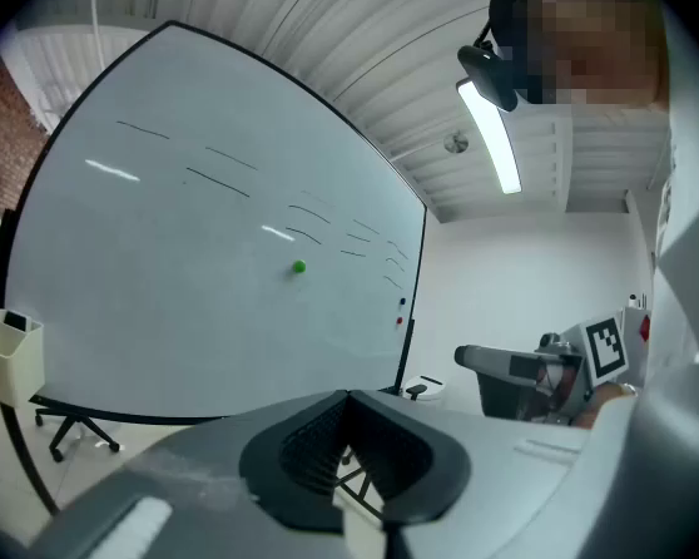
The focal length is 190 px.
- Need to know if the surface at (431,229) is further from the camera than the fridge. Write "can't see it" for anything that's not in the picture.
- can't see it
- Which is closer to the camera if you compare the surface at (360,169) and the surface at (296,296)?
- the surface at (296,296)
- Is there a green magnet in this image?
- yes
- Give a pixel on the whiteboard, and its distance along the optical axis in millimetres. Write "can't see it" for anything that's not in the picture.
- (187,221), 269 mm
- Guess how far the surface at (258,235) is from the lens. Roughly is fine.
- around 371 mm
